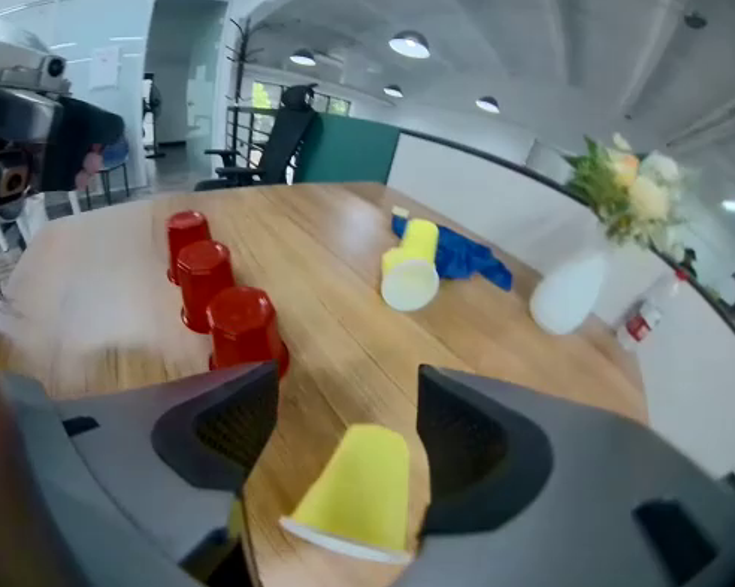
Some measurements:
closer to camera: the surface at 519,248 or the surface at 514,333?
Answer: surface at 514,333
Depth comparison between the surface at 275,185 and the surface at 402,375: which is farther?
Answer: surface at 275,185
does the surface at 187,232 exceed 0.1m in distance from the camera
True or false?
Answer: True.
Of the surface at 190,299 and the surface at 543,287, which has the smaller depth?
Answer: surface at 190,299
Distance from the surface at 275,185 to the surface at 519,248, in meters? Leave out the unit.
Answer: 0.695
